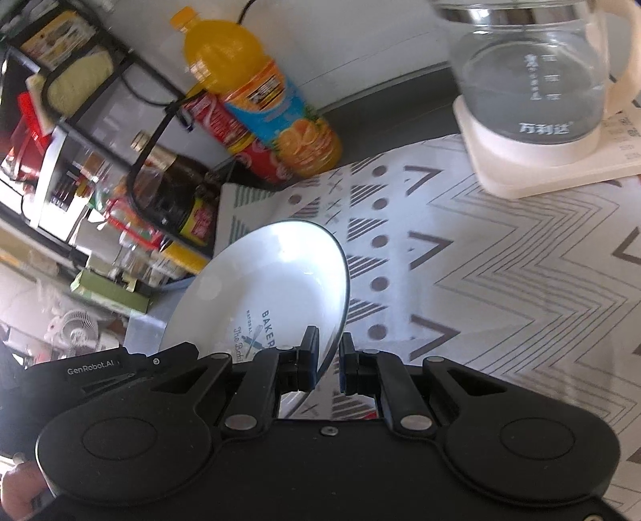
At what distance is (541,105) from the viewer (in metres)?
0.148

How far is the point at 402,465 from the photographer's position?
4.4 centimetres

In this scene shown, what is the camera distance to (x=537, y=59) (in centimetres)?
12.1

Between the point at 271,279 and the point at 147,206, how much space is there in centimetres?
21.8

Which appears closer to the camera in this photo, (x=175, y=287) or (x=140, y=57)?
(x=140, y=57)

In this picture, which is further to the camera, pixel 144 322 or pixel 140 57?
pixel 144 322

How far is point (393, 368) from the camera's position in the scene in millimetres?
85

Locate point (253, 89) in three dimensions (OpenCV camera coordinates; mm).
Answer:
(-82, -188, 276)

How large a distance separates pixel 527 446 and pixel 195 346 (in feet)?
0.682

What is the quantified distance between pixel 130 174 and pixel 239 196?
156mm

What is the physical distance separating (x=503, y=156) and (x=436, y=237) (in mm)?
100

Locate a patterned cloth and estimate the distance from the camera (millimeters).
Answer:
[500, 280], 211 millimeters

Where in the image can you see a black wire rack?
(120, 92)

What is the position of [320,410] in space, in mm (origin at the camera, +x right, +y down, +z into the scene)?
(-8, 132, 247)

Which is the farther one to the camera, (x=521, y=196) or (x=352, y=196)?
(x=352, y=196)

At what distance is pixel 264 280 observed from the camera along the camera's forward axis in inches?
8.03

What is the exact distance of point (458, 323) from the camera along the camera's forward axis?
0.218 m

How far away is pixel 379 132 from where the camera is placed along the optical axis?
355mm

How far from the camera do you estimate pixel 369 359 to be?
9.6cm
